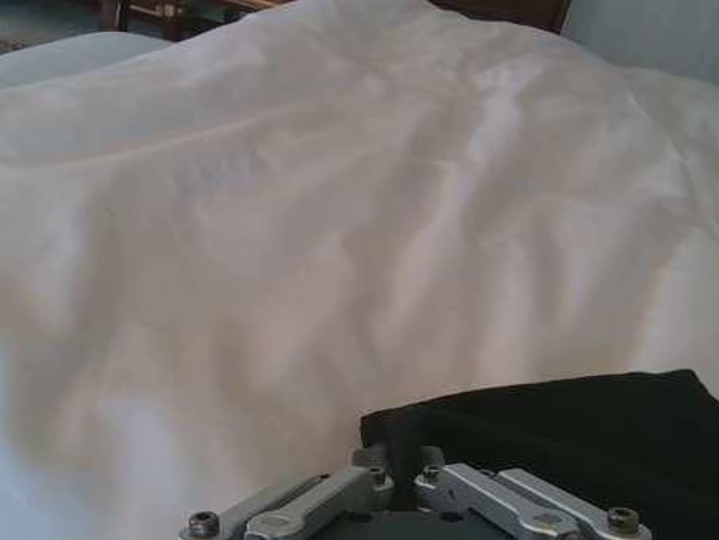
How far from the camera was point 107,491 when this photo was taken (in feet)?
0.559

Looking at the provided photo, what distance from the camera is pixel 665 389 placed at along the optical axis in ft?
0.838

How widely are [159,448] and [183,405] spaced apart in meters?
0.020

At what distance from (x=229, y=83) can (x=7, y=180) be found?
0.224 metres

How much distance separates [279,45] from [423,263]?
35.0cm

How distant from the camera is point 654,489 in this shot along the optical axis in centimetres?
21.1

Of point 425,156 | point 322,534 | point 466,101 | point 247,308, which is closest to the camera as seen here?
point 322,534

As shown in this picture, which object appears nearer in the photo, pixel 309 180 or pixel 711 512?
pixel 711 512

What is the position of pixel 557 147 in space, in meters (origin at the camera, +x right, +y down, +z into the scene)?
(0.171, -0.105, 0.548)

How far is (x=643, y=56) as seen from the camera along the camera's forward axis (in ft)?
9.862

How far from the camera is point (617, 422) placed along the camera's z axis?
0.240 metres

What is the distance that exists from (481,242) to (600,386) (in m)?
0.127

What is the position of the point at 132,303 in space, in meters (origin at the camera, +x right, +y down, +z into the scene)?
(-0.087, 0.013, 0.239)

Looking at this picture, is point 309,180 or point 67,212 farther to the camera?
point 309,180

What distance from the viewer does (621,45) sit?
300.9 centimetres

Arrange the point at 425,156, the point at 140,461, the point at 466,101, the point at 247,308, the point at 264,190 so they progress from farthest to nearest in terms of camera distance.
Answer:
the point at 466,101 → the point at 425,156 → the point at 264,190 → the point at 247,308 → the point at 140,461

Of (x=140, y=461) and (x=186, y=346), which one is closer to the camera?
(x=140, y=461)

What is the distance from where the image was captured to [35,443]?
0.571 ft

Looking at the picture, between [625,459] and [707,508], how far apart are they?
30mm

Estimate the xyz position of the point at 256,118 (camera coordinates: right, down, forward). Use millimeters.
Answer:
(-68, -100, 425)

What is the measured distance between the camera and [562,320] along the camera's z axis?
0.303 meters

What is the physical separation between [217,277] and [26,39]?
9.253 ft

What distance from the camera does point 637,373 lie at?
26.5 centimetres
